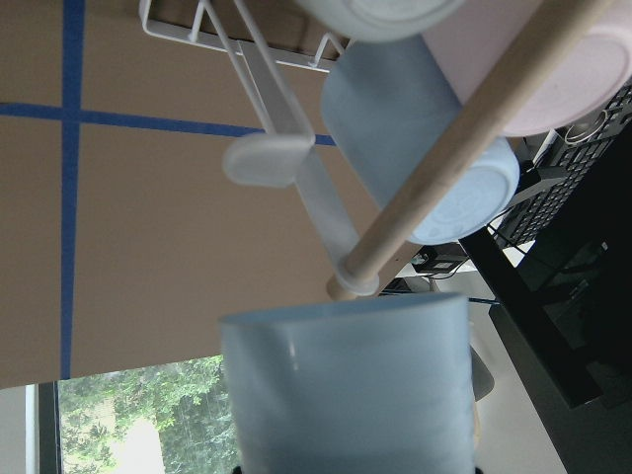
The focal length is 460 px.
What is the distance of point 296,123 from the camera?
0.469 feet

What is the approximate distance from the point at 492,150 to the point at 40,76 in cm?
23.8

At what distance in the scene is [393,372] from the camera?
0.303ft

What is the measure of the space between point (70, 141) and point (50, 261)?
0.130 metres

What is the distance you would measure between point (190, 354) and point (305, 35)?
1.490 ft

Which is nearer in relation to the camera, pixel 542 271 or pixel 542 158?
pixel 542 271

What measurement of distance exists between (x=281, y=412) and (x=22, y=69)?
0.810ft

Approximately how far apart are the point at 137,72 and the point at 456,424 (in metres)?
0.255

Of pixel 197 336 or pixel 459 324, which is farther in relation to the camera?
pixel 197 336

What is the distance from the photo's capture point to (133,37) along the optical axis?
0.250 meters

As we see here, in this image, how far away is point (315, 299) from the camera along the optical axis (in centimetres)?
60.2

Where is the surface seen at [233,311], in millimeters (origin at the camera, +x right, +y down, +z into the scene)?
(-101, 92, 551)

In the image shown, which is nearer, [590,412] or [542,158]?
[590,412]

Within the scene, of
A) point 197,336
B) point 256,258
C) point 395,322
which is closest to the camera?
point 395,322

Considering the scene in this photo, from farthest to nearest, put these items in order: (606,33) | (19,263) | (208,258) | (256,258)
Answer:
(256,258), (208,258), (19,263), (606,33)

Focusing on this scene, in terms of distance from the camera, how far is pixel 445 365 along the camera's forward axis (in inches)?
3.93

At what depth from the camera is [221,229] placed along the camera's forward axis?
413 mm

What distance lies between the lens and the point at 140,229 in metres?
0.377

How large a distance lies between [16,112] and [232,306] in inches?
12.83

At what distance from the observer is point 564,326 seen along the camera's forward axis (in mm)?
595

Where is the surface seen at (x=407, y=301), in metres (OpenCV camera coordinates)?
(0.019, 0.014, 0.097)

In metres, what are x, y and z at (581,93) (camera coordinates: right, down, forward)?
(0.089, -0.048, 0.154)

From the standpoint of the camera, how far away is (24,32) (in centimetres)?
22.9
